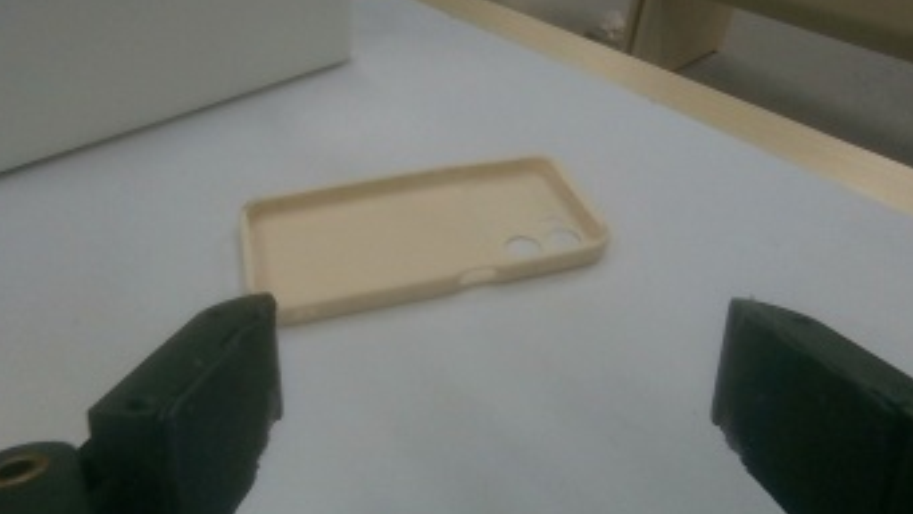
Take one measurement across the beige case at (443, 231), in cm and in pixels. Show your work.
Physical size ~ 16.7 cm
Edges: (247, 267), (584, 206)
Size in the image = sqrt((584 - 247)**2 + (267 - 206)**2) = 342 px
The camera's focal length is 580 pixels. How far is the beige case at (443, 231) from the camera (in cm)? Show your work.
Depth = focal length * physical size / size in the image = 580 * 16.7 / 342 = 28.3 cm
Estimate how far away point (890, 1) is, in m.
1.275
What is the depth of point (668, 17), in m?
1.755
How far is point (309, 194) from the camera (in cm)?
29.6
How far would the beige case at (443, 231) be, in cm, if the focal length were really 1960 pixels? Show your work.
Depth = focal length * physical size / size in the image = 1960 * 16.7 / 342 = 95.7 cm
